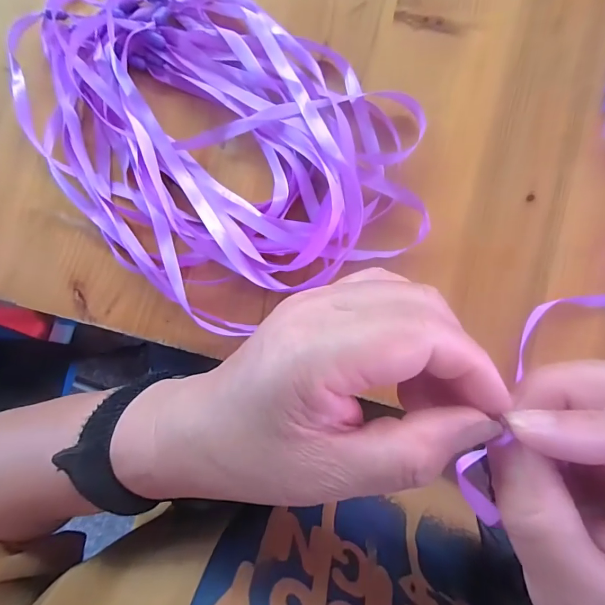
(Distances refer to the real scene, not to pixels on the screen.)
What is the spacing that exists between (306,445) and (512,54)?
28.3cm

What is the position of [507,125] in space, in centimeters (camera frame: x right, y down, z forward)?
(13.6, -11.7, 25.5)

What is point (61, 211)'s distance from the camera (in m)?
0.30

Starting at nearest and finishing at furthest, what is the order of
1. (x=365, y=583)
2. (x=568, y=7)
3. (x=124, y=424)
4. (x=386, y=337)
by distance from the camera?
(x=386, y=337)
(x=124, y=424)
(x=365, y=583)
(x=568, y=7)

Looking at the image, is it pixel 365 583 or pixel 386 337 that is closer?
pixel 386 337

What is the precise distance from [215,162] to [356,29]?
0.14 metres

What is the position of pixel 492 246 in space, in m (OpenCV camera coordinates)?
(0.124, -0.037, 0.255)

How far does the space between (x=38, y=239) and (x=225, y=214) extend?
154mm

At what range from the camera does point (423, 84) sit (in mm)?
266

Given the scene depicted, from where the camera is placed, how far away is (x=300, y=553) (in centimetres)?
19.3

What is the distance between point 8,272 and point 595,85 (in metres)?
0.43

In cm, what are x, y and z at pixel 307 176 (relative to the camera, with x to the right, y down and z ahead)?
(0.3, -8.6, 26.5)

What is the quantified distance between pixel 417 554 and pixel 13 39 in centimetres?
44.6

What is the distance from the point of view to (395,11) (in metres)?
0.27

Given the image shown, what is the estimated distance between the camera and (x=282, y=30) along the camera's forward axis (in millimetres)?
261

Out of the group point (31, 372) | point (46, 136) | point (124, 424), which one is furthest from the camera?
point (31, 372)

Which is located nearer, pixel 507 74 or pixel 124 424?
pixel 124 424

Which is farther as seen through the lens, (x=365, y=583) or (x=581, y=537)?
(x=365, y=583)

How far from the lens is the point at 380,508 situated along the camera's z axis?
247 mm

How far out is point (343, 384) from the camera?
0.385ft

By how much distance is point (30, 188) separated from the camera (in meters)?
0.31

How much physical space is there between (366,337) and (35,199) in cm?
31.1

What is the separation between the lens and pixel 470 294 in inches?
10.09
